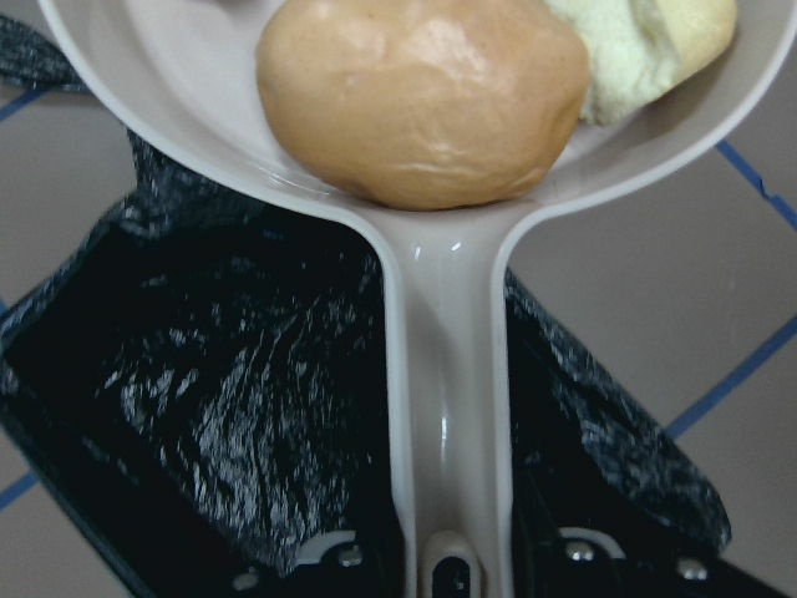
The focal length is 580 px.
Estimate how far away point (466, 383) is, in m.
0.152
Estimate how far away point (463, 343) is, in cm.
15.4
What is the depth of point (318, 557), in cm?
11.5
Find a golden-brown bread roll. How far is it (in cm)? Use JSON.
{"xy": [419, 105], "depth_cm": 17.8}
